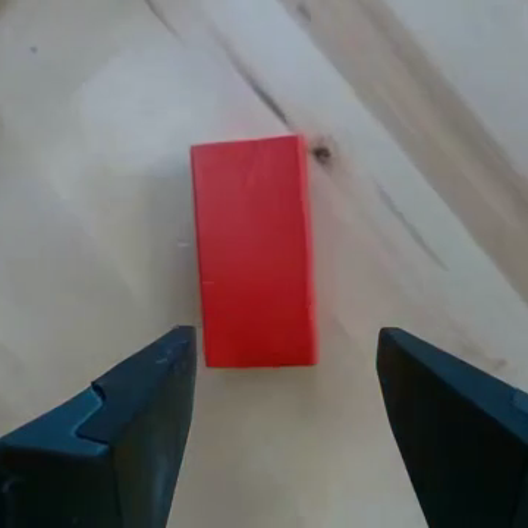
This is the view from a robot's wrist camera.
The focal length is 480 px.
Along the gripper's own axes, the red bar block is offset from the fingertips by 1.0 cm left, 1.7 cm up and 2.3 cm forward.
